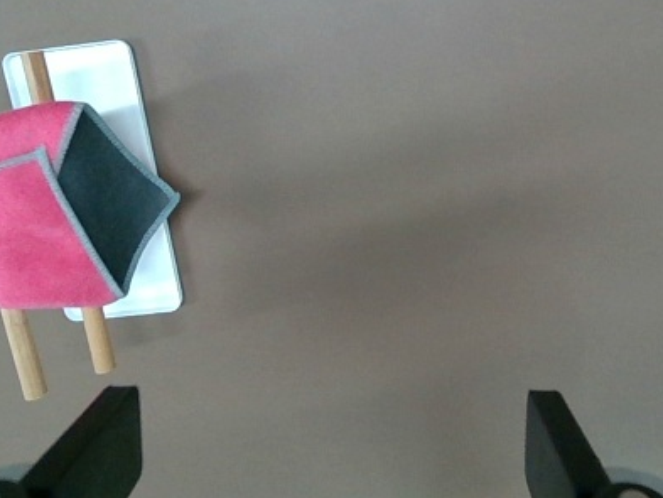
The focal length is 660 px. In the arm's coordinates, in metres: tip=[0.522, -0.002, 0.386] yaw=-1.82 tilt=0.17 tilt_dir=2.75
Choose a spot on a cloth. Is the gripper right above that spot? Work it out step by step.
Cloth: at (59, 210)
Going straight down, the gripper lands at: (376, 108)
Offset right in the image ≈ -0.213 m
Offset up in the image ≈ -0.043 m
Image right, in the arm's axes = (cos(yaw), sin(yaw)) = (cos(-1.82), sin(-1.82)) = (-0.247, -0.969)
Image up, in the arm's axes = (-sin(yaw), cos(yaw)) = (0.969, -0.247)
Move = offset right · image right + offset up · image up = -0.213 · (-0.247, -0.969) + (-0.043) · (0.969, -0.247) = (0.011, 0.217) m
Target = tip + move = (0.522, -0.002) + (0.011, 0.217) = (0.533, 0.215) m
Distance to move = √(0.011² + 0.217²) = 0.217 m
Lined up (within 0.02 m)? 0.217 ≥ 0.02, so no
